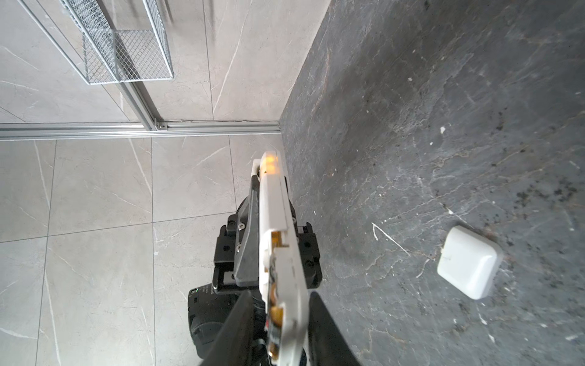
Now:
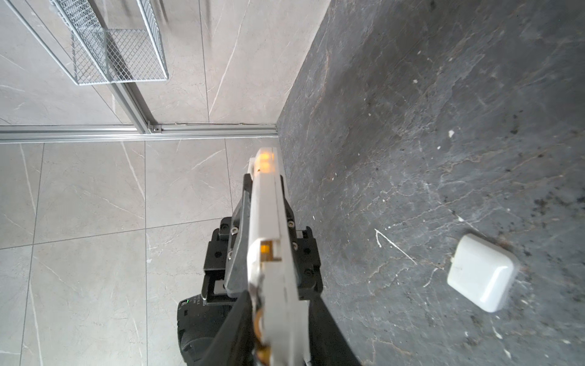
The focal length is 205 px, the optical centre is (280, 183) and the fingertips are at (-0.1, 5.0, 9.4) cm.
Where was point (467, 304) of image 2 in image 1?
[456, 293]
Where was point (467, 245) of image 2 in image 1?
[455, 237]
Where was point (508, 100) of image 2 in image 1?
[494, 98]
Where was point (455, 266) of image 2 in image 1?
[444, 256]
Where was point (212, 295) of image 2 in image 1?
[222, 285]
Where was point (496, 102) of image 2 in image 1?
[483, 99]
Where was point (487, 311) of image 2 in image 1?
[474, 299]
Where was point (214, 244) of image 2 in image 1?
[222, 239]
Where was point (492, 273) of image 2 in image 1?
[478, 262]
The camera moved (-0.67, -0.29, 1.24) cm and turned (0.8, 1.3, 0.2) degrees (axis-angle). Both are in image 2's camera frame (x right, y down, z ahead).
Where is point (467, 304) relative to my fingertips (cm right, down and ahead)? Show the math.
Same point in image 1: (456, 293)
Lens distortion: small
Corrected for the turn = (456, 293) rotated by (-0.8, -1.3, -0.2) degrees = (450, 294)
Parallax in x = 450 − 467 = -17 px
Pixels from centre = 450 − 280 = 170 px
Depth = (focal length × move right − pixels from centre × move ahead) / parallax = (205 × (-0.67) − 170 × 1.24) / (-17) = (-137.35 − 210.8) / (-17) = -348.15 / (-17) = 20.5 cm
Right of the camera ≈ 18.8 cm
Down from the camera ≈ 11.3 cm
Offset = (right, down, depth) − fingertips = (18.8, 11.3, 20.5) − (-0.1, 5.0, 9.4) = (18.9, 6.3, 11.1) cm
Between the fingers? no
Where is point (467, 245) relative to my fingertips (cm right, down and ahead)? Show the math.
Same point in image 1: (455, 237)
Lens distortion: small
Corrected for the turn = (455, 237) rotated by (-0.8, -1.3, -0.2) degrees = (448, 238)
Parallax in x = 448 − 467 = -19 px
Pixels from centre = 448 − 280 = 168 px
Depth = (focal length × move right − pixels from centre × move ahead) / parallax = (205 × (-0.67) − 168 × 1.24) / (-19) = (-137.35 − 208.32) / (-19) = -345.67 / (-19) = 18.2 cm
Right of the camera ≈ 16.7 cm
Down from the camera ≈ 5.2 cm
Offset = (right, down, depth) − fingertips = (16.7, 5.2, 18.2) − (-0.1, 5.0, 9.4) = (16.8, 0.2, 8.8) cm
Between the fingers? no
